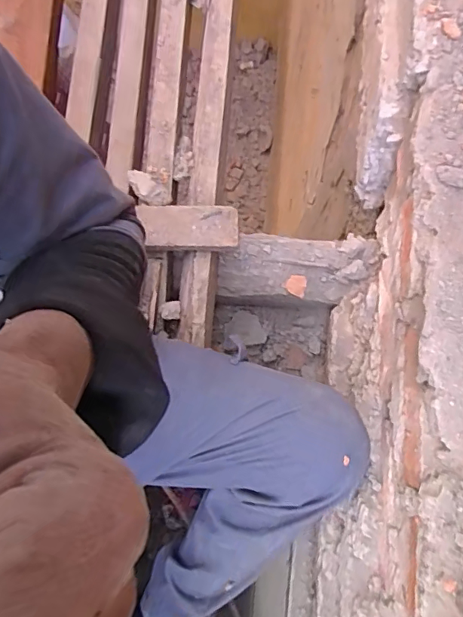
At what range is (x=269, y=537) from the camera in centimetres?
58.4

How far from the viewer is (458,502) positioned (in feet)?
1.520

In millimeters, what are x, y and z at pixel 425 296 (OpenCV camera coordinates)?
(206, -13, 512)

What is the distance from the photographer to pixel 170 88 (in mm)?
738

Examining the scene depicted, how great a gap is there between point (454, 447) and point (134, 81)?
2.179 ft

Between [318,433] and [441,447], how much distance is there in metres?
0.124

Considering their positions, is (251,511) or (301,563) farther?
(301,563)

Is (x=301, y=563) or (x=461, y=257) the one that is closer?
(x=461, y=257)

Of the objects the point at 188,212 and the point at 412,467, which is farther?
the point at 188,212

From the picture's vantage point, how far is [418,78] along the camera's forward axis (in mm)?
585

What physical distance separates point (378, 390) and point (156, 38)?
2.033 feet

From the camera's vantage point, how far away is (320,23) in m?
1.717

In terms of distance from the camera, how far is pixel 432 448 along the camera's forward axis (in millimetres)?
500

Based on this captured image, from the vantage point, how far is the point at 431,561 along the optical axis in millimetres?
469

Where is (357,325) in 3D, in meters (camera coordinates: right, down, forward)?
(0.181, 0.024, 0.696)

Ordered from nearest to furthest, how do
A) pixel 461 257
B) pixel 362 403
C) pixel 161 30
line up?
pixel 461 257 → pixel 362 403 → pixel 161 30

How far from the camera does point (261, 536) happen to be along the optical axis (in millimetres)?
584

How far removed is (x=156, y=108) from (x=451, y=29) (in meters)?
0.406

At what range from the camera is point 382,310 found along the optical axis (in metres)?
0.625

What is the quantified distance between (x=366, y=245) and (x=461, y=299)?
24.0cm

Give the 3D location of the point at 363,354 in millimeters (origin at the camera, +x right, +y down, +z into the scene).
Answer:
(187, 65, 688)

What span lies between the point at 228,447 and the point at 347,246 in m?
0.356

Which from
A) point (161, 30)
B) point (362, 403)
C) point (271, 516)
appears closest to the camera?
point (271, 516)
